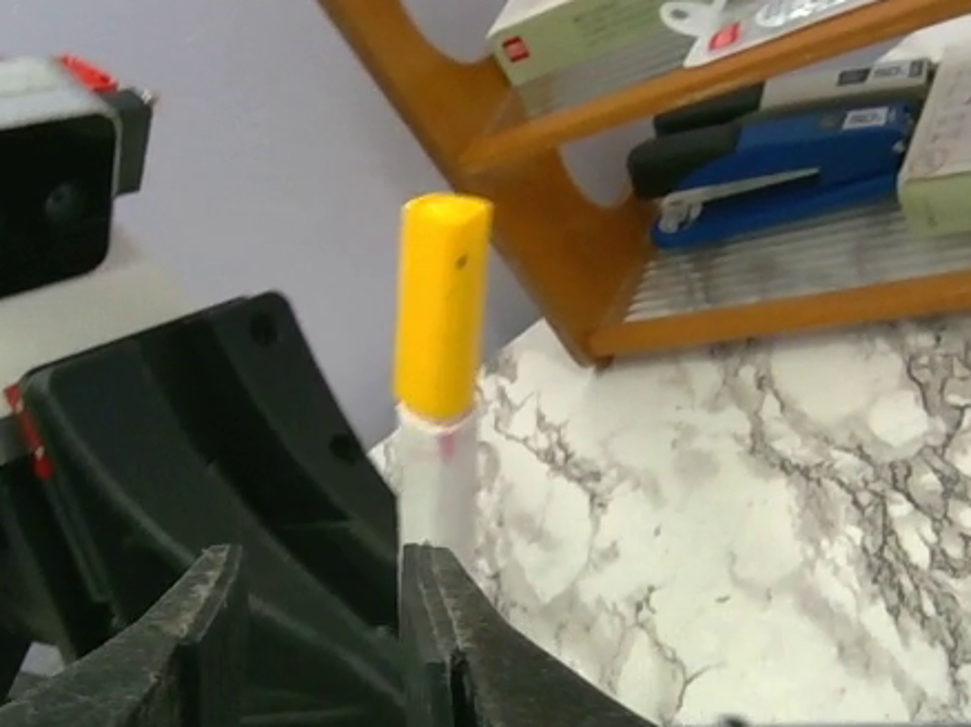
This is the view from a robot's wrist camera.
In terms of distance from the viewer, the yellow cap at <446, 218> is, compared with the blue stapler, closer.
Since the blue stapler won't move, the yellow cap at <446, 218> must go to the right in the image to meet it.
